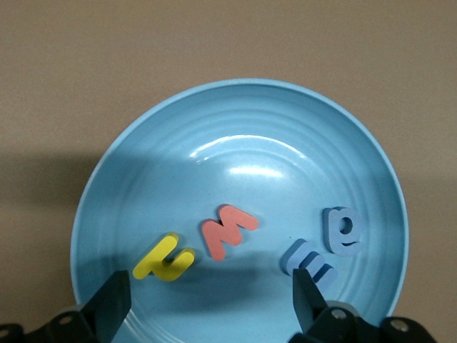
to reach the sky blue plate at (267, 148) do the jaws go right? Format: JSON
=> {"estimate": true}
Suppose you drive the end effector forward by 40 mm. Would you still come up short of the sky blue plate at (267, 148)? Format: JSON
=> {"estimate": false}
